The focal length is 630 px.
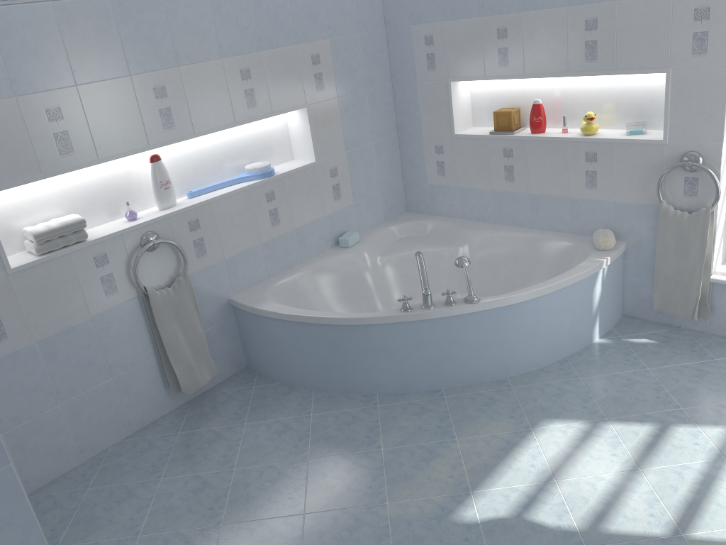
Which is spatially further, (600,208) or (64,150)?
(600,208)

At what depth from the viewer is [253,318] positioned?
3.36m

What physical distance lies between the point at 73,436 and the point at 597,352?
2619 millimetres

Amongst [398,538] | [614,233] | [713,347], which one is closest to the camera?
[398,538]

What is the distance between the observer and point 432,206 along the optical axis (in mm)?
4263

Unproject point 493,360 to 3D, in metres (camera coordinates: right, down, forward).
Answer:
(0.64, 0.43, 3.11)

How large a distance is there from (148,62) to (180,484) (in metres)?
1.91

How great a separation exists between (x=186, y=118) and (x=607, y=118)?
222cm

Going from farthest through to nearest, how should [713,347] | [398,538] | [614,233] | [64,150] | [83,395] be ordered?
1. [614,233]
2. [713,347]
3. [83,395]
4. [64,150]
5. [398,538]

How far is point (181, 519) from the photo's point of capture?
2.56 meters

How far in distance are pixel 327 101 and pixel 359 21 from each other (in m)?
0.55

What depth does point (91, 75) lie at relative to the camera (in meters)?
2.73

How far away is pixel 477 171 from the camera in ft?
12.8

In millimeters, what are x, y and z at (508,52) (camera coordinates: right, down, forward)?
(804, -1211, 3470)

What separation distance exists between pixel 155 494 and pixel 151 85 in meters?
1.85

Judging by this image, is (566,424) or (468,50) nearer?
(566,424)

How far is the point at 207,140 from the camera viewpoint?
341cm

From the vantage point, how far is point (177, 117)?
3055 mm

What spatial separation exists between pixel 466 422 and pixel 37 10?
2.52m

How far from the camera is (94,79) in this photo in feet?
9.00

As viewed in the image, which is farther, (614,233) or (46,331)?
(614,233)

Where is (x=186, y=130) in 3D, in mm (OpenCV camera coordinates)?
(-869, -701, 3102)

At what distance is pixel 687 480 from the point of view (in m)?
2.38
